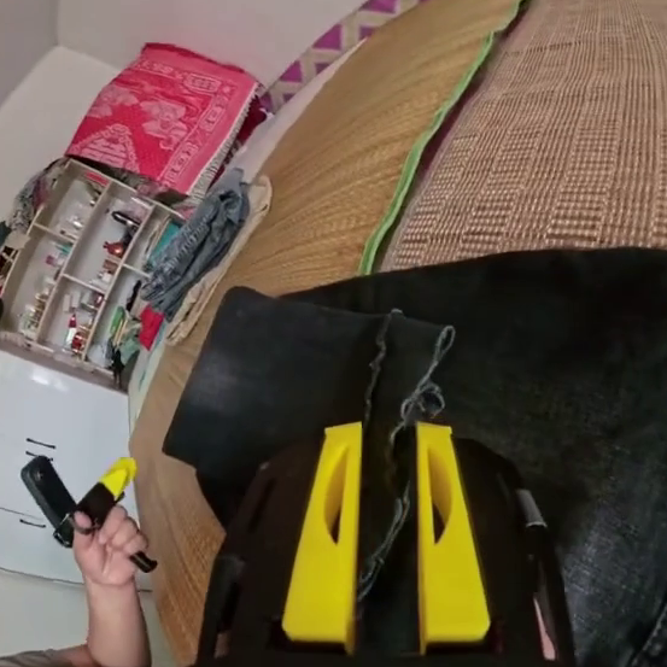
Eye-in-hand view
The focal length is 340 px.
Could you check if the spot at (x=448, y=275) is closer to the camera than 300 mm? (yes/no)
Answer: yes
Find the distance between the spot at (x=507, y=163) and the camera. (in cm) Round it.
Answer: around 24 cm
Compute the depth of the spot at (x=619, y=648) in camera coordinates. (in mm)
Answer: around 56 mm
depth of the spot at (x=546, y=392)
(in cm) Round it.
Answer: around 14 cm
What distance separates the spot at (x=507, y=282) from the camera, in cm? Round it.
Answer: around 18 cm
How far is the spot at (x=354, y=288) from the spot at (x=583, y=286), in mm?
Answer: around 181 mm
